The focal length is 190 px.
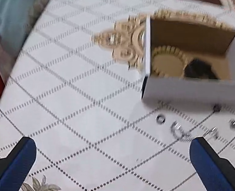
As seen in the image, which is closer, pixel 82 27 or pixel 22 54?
pixel 22 54

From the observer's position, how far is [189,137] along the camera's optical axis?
0.264 m

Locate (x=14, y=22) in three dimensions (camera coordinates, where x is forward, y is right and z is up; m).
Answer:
(0.325, -0.213, 0.149)

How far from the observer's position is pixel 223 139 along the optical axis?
0.851ft

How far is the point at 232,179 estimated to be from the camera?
6.8 centimetres

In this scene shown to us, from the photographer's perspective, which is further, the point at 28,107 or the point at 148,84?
the point at 28,107

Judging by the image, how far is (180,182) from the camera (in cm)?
23.3

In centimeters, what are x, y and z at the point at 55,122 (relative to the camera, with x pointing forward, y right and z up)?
(27.5, -9.5, -4.3)

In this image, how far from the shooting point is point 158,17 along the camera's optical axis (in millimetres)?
285

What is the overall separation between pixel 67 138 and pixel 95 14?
27.9 centimetres

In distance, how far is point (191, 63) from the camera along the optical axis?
0.943 feet

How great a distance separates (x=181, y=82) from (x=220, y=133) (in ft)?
0.388

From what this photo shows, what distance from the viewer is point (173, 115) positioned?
281 mm

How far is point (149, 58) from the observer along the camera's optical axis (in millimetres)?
243

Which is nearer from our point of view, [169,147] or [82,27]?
[169,147]

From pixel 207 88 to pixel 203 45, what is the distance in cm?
12.3

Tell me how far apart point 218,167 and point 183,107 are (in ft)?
0.710

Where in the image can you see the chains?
[177,131]
